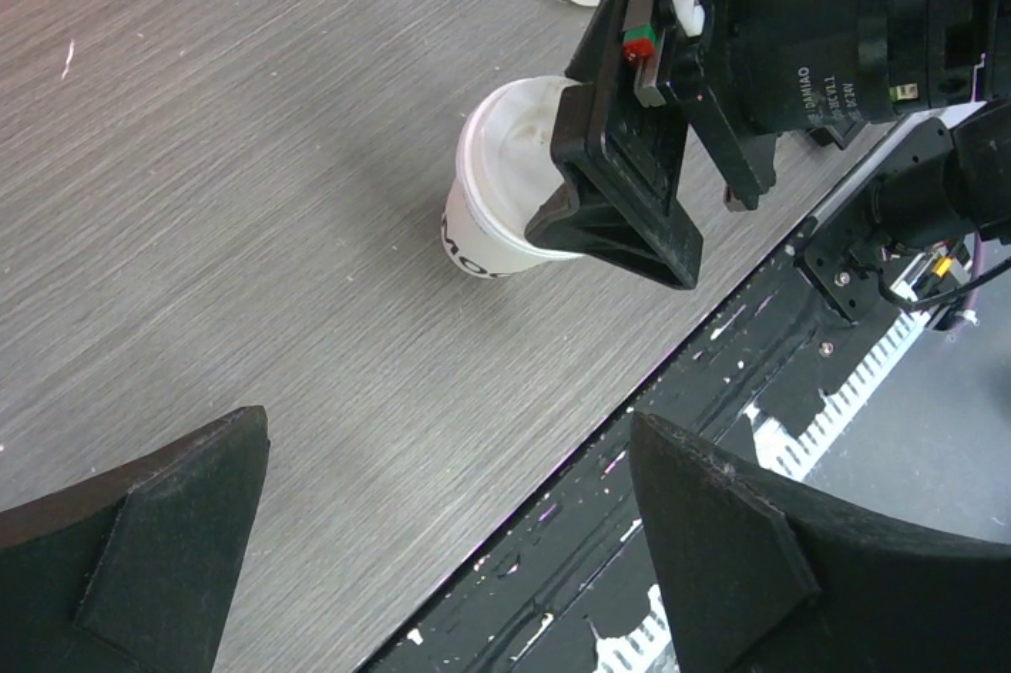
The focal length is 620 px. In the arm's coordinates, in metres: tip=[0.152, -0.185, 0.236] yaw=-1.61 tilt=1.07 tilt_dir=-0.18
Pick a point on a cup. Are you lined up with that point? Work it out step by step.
Cup: pixel (509, 178)
Spot straight below the gripper: (355, 441)
Error right in the image ≈ 0.054 m
Error up in the image ≈ 0.117 m
Image right, in the arm's axes = (cos(yaw), sin(yaw)) = (cos(-1.61), sin(-1.61)) = (-0.039, -0.999)
Image up, in the arm's axes = (-sin(yaw), cos(yaw)) = (0.999, -0.039)
Move = error right * image right + error up * image up = 0.054 * (-0.039, -0.999) + 0.117 * (0.999, -0.039) = (0.115, -0.059) m
New position = tip + move = (0.152, -0.185) + (0.115, -0.059) = (0.267, -0.244) m
Length of the move = sqrt(0.115^2 + (-0.059)^2) = 0.129 m
Lined up (within 0.02 m)? 0.129 >= 0.02, so no
